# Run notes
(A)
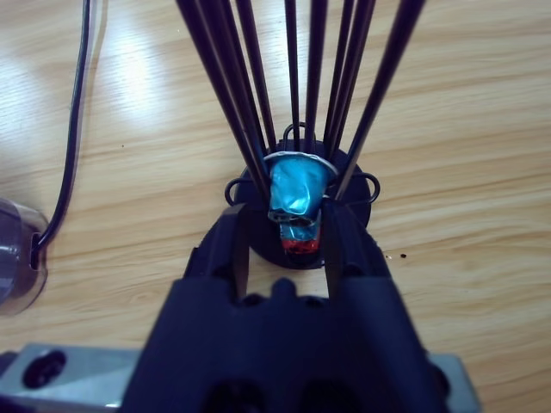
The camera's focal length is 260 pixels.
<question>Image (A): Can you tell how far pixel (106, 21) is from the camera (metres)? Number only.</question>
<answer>0.279</answer>
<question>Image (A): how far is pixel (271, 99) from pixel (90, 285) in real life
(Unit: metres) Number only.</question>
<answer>0.224</answer>
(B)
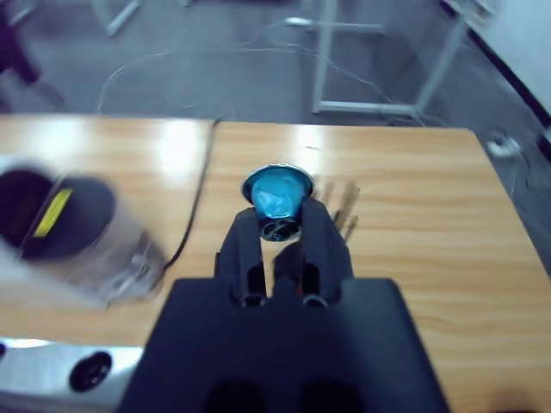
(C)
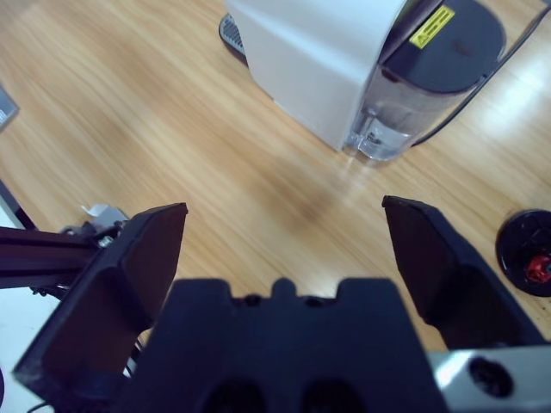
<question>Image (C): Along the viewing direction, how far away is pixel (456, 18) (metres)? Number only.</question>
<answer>0.198</answer>
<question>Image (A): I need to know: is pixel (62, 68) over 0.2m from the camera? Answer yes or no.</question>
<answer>yes</answer>
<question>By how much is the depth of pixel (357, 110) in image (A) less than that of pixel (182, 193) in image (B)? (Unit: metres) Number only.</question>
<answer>0.233</answer>
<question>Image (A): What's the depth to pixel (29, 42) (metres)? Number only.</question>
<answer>0.280</answer>
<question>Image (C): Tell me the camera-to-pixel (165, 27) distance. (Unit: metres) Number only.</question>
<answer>0.416</answer>
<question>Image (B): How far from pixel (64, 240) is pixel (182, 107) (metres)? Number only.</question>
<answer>1.862</answer>
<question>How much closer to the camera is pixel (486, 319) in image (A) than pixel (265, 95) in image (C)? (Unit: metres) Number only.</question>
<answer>0.198</answer>
